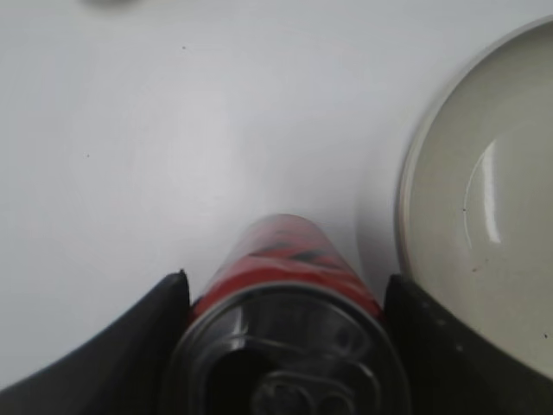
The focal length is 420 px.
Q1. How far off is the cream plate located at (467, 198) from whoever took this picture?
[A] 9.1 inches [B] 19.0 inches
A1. A

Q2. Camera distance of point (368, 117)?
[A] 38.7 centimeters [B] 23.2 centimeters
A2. B

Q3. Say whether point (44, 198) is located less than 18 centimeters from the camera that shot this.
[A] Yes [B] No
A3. B

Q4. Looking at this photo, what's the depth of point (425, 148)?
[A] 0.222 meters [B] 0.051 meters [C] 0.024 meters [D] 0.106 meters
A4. A

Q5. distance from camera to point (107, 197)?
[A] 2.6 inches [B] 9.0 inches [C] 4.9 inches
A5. B

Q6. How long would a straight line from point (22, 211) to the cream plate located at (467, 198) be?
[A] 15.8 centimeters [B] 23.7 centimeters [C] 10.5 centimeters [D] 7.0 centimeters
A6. B

